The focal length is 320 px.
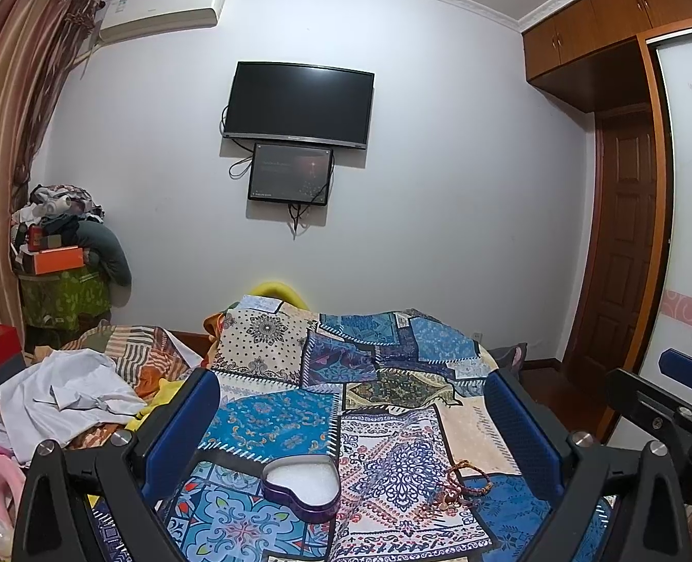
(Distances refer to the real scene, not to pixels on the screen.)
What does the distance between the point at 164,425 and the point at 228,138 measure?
1673 mm

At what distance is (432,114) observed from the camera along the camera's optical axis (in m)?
1.55

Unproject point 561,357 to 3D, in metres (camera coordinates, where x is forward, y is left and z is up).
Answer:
(1.979, -1.662, -0.593)

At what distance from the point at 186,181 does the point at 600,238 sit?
2626mm

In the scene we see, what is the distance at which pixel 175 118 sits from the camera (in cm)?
137.1

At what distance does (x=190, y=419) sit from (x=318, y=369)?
2.347ft

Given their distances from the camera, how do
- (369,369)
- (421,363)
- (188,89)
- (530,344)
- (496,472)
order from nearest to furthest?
(496,472), (369,369), (421,363), (188,89), (530,344)

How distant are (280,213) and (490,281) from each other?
51.13 inches

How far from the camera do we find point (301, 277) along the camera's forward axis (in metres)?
1.65

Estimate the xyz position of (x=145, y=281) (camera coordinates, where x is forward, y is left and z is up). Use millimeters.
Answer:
(1524, 1135, 1)

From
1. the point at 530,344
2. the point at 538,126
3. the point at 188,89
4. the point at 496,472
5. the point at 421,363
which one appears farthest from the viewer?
the point at 530,344

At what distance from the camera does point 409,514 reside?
26.8cm

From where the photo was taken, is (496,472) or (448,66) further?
(448,66)

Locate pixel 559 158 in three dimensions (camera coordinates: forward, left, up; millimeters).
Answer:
(1698, -1475, 850)

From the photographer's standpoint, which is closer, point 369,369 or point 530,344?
point 369,369

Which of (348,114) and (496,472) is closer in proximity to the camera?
(496,472)

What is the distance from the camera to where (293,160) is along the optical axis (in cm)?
144.4

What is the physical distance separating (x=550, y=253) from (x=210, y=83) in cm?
236.5

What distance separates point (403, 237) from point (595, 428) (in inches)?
64.42

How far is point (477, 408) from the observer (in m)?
0.53

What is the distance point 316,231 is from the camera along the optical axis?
1610mm

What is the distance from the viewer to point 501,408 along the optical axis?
3.77 inches

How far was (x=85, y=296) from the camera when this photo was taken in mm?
1181
